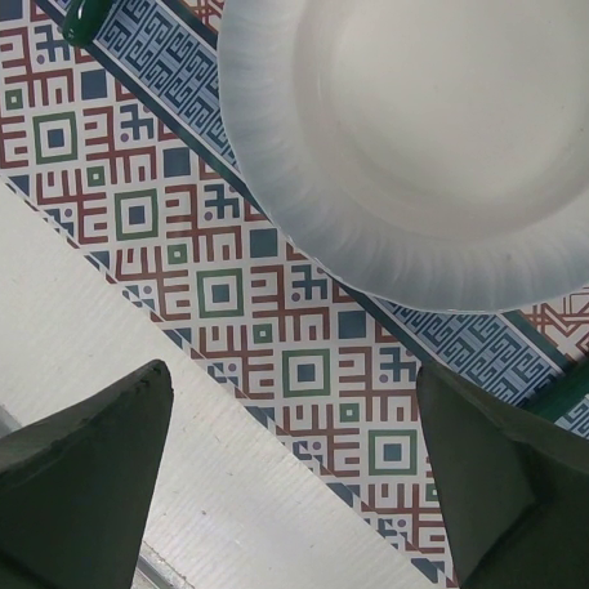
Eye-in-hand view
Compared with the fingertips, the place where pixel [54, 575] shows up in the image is lower.
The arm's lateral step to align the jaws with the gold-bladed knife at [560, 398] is 12.8 cm to the right.
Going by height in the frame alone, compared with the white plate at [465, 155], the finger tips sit lower.
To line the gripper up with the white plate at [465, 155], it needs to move 7.9 cm to the right.
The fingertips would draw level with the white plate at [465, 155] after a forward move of 12.5 cm.
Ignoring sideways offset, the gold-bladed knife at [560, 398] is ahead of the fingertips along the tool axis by 4.1 cm.
